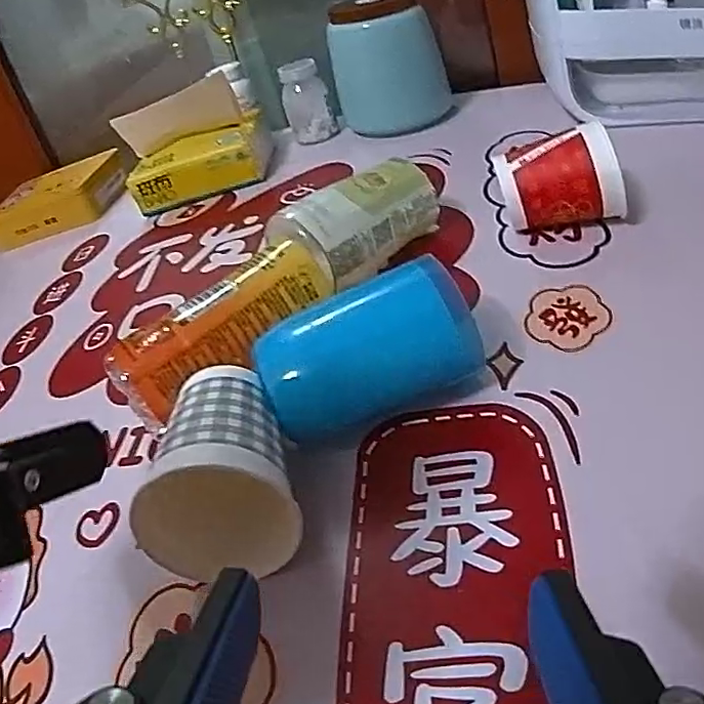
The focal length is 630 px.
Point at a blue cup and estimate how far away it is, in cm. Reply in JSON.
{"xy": [394, 339], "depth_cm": 28.4}
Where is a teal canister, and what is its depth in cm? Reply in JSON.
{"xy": [382, 48], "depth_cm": 50.7}
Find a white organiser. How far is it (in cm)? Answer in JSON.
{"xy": [645, 80], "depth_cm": 45.7}
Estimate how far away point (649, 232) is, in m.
0.38
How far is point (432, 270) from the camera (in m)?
0.29
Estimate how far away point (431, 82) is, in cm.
54.4
